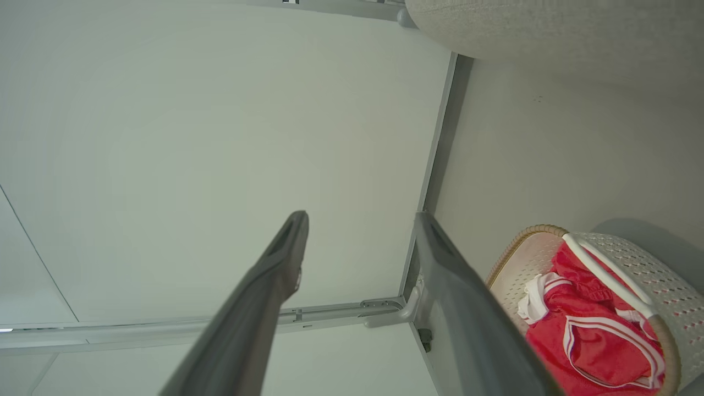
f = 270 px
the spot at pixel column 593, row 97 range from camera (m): 0.422
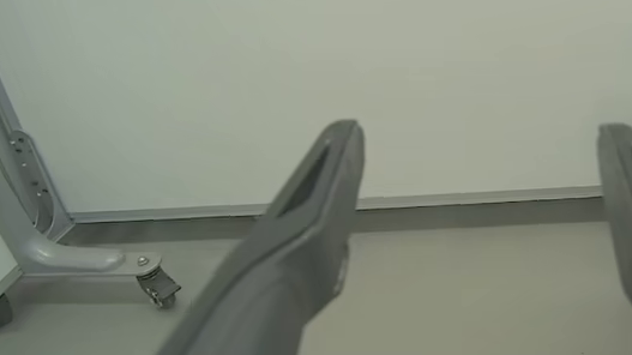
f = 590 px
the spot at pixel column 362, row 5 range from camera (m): 0.767
